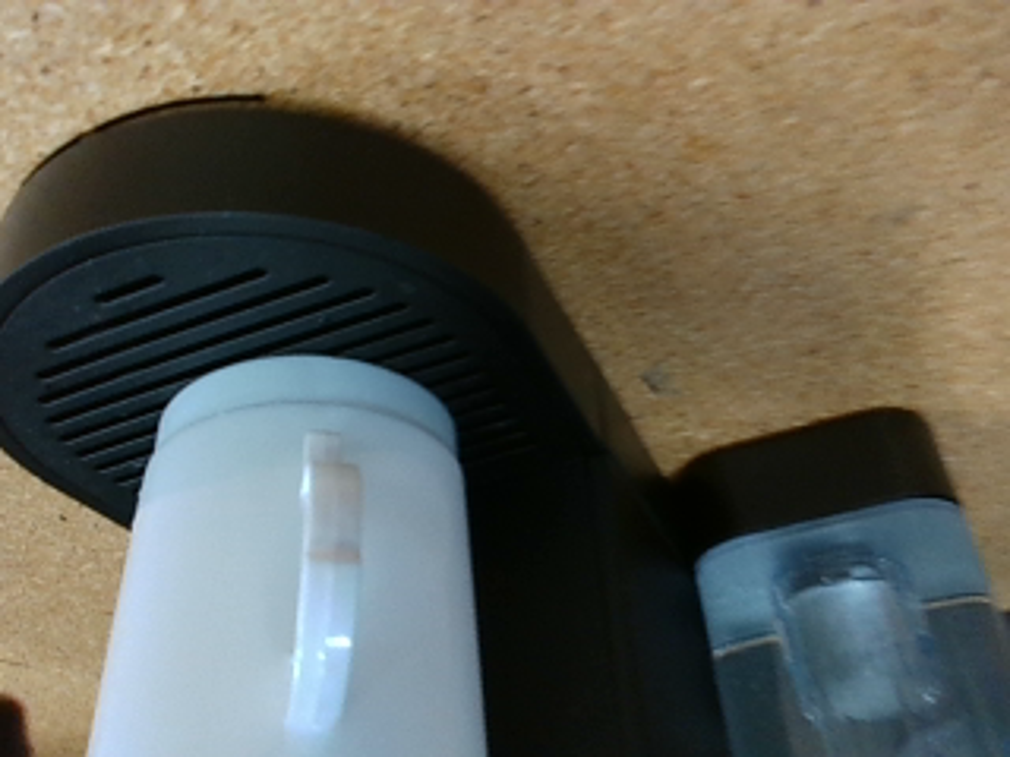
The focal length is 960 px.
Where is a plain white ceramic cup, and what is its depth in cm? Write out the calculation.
Position in the image: (269, 512)
Edges: (130, 556), (468, 556)
Apparent span = 468 − 130 = 338 px
Actual span ≈ 6.2 cm
Depth = focal length × actual span / apparent span = 960 × 6.2 / 338 = 17.6 cm
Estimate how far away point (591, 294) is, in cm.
23.0
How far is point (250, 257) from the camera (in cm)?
16.8
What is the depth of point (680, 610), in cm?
25.7
